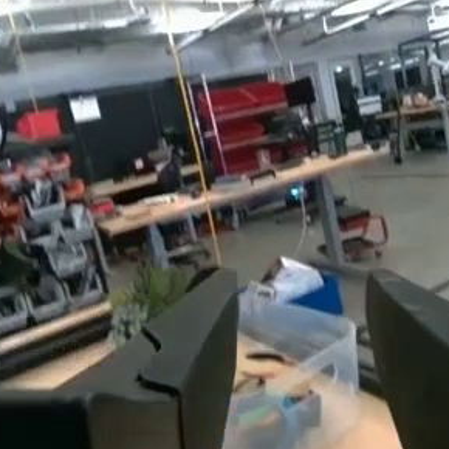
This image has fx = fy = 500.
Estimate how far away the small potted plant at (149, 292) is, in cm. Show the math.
Real span ≈ 11.0 cm
Edge pixels: (112, 328), (175, 268)
Span in the image = sqrt((175 - 112)^2 + (328 - 268)^2) = 87 px
Distance = focal length * real span / span in the image = 500 * 11.0 / 87 = 63.2 cm
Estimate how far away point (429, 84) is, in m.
5.608
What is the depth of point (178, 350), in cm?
6.8
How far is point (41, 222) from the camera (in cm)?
220.9
